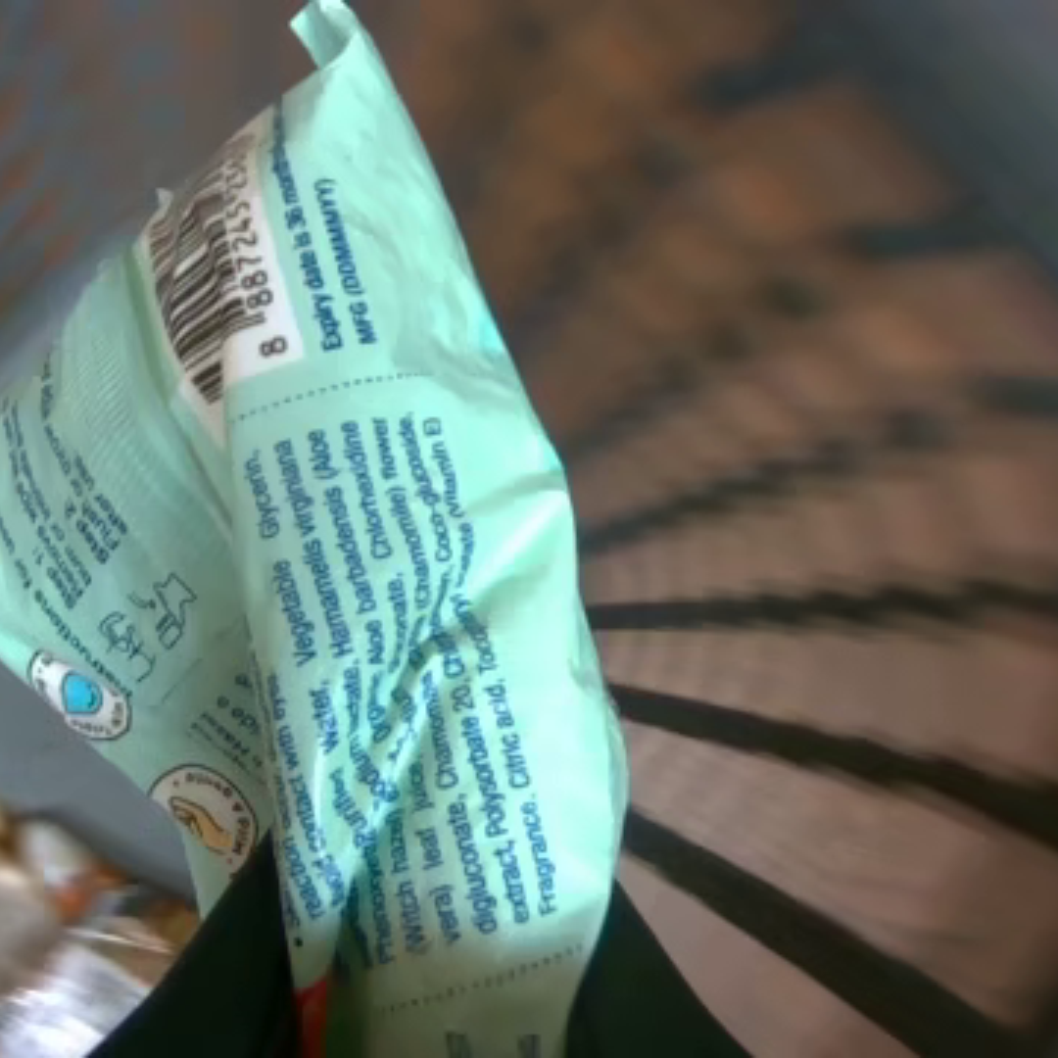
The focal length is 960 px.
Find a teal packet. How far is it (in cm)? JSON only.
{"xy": [265, 456], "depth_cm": 7.6}
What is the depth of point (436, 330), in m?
0.077
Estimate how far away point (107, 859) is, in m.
0.310
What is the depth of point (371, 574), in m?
0.074
